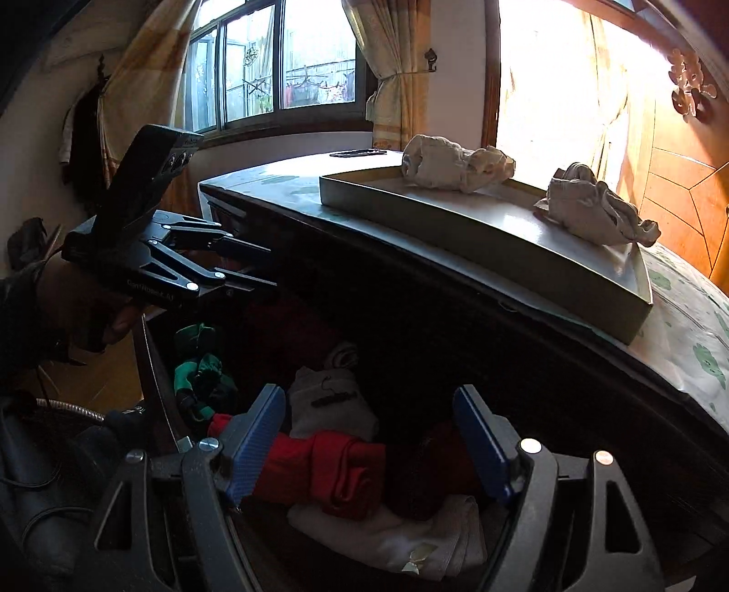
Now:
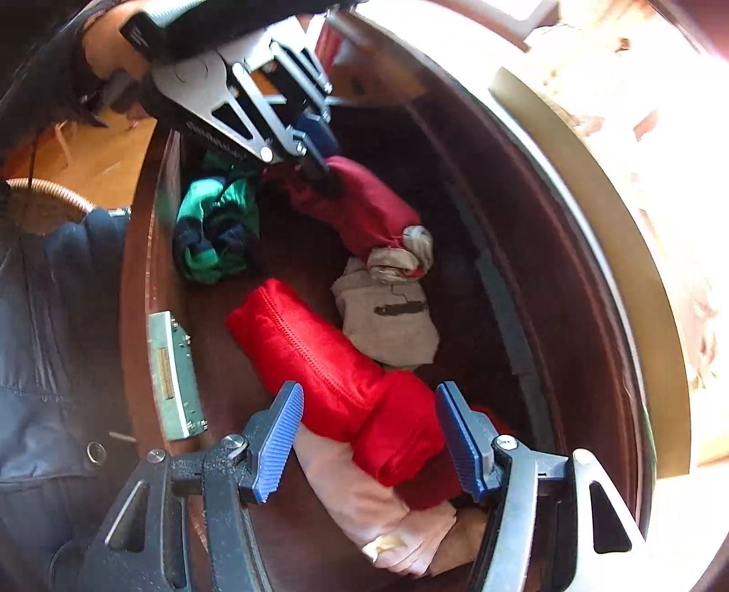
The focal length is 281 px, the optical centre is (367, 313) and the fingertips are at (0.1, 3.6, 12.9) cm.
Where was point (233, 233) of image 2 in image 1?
[217, 390]
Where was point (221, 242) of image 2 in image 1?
[211, 399]
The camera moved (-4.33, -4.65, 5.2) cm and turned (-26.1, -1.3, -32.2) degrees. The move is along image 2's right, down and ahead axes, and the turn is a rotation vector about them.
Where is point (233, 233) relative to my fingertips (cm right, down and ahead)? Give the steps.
In image 1: (217, 390)
Lens distortion: too large to triangulate
Depth ≈ 17.1 cm
Right of the camera ≈ -9.2 cm
Down from the camera ≈ -5.5 cm
Offset = (right, down, depth) - fingertips = (-9.2, -5.5, 17.1) - (0.1, 3.6, 12.9) = (-9.3, -9.1, 4.2) cm
Would closing now pinch that exact spot? no
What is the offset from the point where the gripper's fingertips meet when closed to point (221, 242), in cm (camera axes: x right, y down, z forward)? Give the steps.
In image 1: (211, 399)
Lens distortion: too large to triangulate
Depth ≈ 17.0 cm
Right of the camera ≈ -10.1 cm
Down from the camera ≈ -4.9 cm
Offset = (right, down, depth) - fingertips = (-10.1, -4.9, 17.0) - (0.1, 3.6, 12.9) = (-10.2, -8.5, 4.1) cm
Would closing now pinch that exact spot? no
